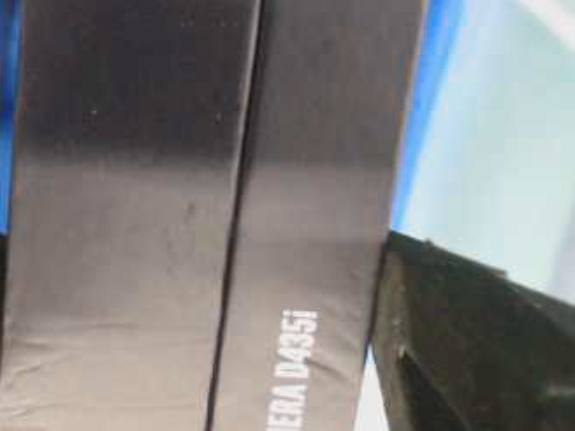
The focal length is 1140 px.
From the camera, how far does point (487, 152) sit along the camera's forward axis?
0.253 m

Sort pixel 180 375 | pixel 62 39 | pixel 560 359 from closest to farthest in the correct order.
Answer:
1. pixel 560 359
2. pixel 62 39
3. pixel 180 375

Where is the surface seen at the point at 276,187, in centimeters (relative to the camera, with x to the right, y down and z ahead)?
(-0.1, -0.3, 13.5)

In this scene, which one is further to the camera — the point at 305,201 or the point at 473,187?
the point at 473,187

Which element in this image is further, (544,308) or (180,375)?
(180,375)

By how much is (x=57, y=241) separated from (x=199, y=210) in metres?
0.017

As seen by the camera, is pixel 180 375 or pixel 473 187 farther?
pixel 473 187

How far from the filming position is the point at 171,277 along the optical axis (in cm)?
13.8

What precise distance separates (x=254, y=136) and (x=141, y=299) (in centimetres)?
2.5

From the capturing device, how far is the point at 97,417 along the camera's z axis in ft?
0.476

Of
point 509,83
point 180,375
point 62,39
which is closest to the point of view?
point 62,39

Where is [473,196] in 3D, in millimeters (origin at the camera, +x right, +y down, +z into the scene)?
(41, -4, 258)

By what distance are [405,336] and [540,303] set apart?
0.76 inches

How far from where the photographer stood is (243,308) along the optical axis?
0.465 feet

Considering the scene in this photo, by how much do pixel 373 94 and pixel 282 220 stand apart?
0.060 ft

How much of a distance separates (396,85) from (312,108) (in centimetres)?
1.0

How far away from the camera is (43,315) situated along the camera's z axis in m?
0.137

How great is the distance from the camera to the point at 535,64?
0.757ft

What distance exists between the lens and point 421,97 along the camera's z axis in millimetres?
290

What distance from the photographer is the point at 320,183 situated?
135mm

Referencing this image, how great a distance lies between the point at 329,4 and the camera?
0.128 m

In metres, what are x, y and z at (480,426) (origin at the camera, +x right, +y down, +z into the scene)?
(0.018, 0.020, 0.111)

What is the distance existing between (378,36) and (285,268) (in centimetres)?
3.0
